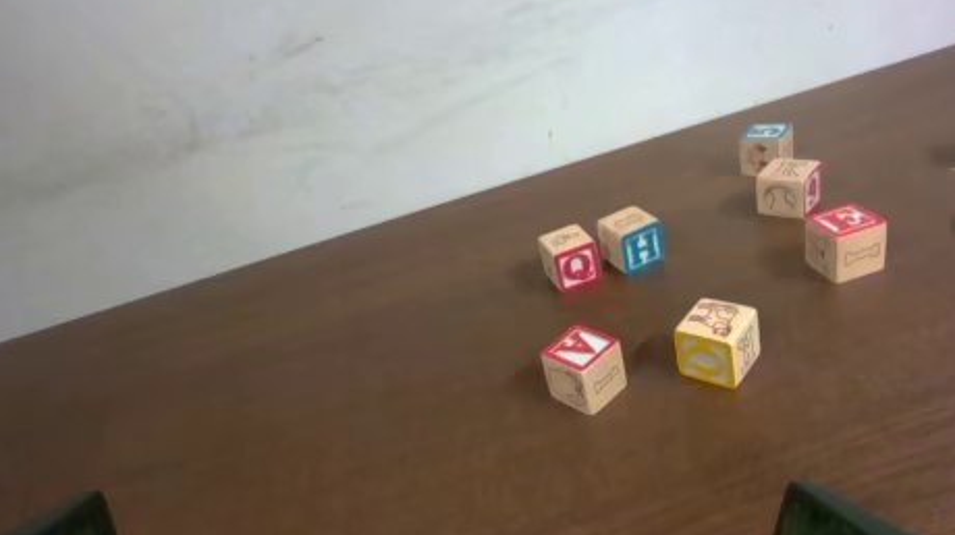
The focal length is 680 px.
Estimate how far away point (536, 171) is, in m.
0.630
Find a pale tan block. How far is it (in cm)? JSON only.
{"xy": [584, 355], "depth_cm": 34.1}
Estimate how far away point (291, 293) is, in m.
0.561
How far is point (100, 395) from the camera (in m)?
0.508
